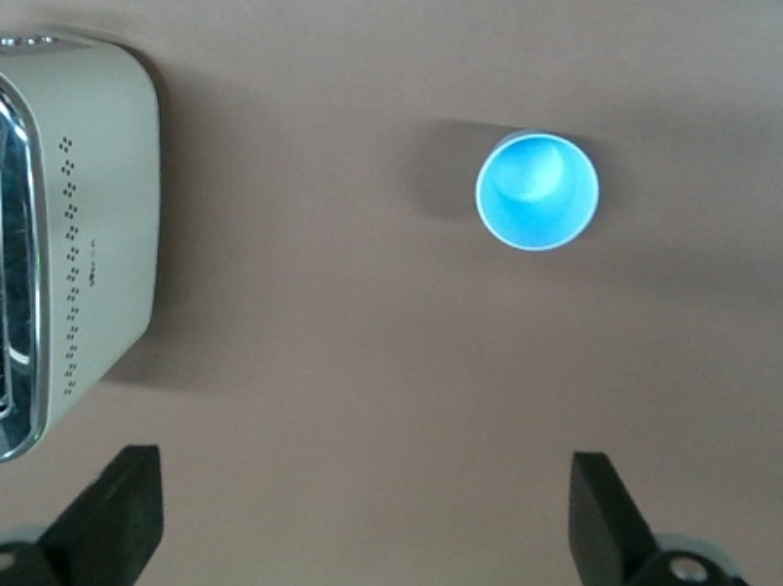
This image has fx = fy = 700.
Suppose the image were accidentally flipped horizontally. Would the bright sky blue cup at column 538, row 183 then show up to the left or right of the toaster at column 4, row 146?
left

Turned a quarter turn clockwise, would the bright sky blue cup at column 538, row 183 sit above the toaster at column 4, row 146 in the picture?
no

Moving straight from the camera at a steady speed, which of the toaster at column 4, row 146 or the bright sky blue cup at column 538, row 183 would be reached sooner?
the toaster

